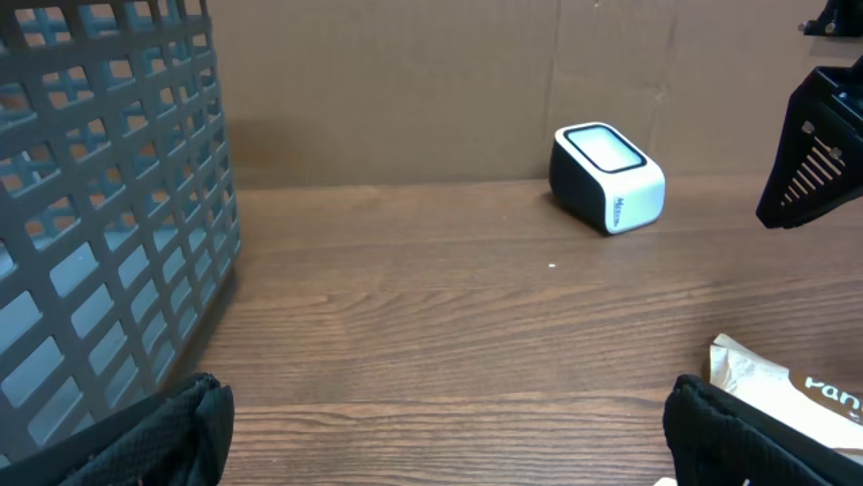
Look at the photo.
**Question:** Horizontal alignment with the basket seen at (122, 227) requires moving which way, left or right?
**Answer:** left

**Question:** What depth does the camera see the basket seen at (122, 227) at (centimetres)?
**Answer:** 22.8 cm

